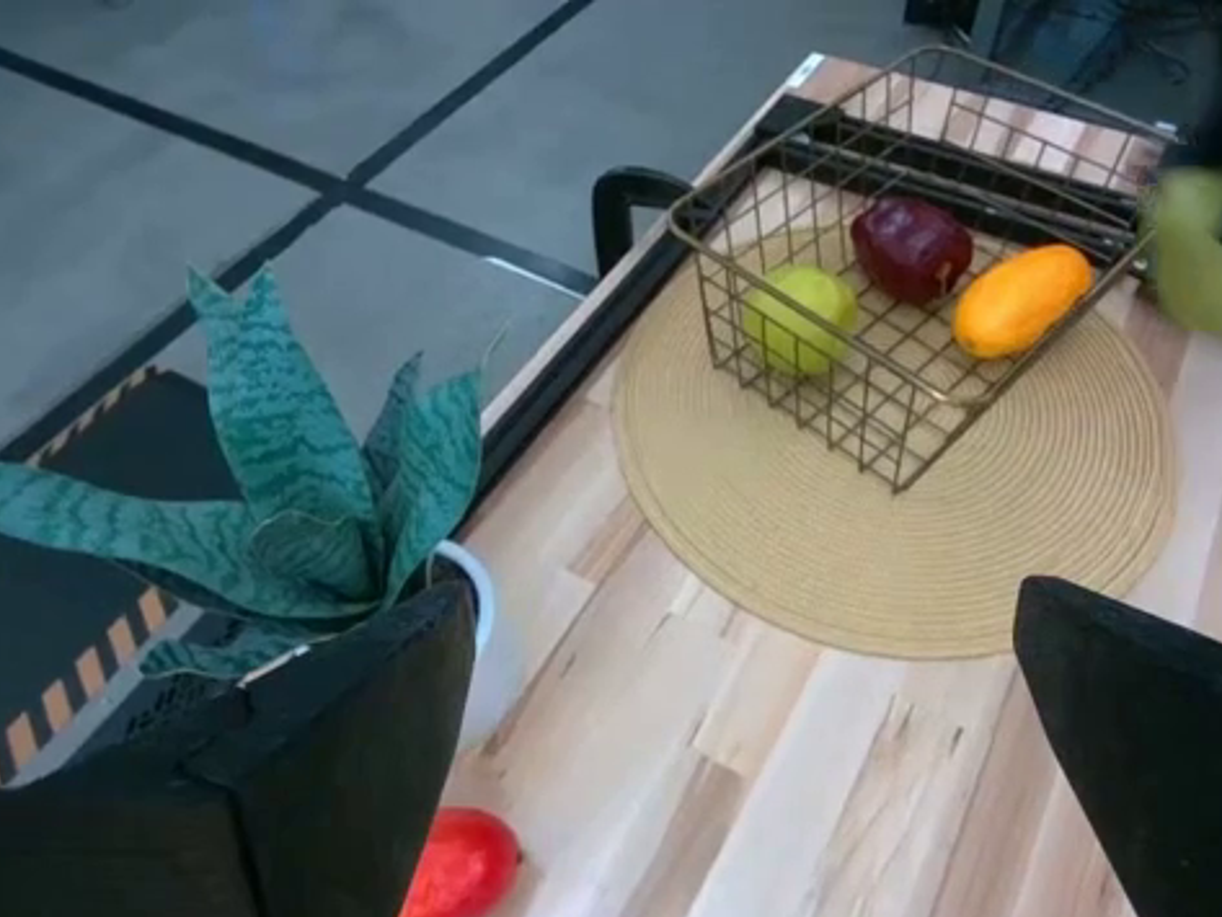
### Should the dark red apple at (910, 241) go left or right if it is to be horizontally centred in this photo?
a. right
b. left
b

### Does the dark red apple measure over 20 centimetres across?
a. Yes
b. No
b

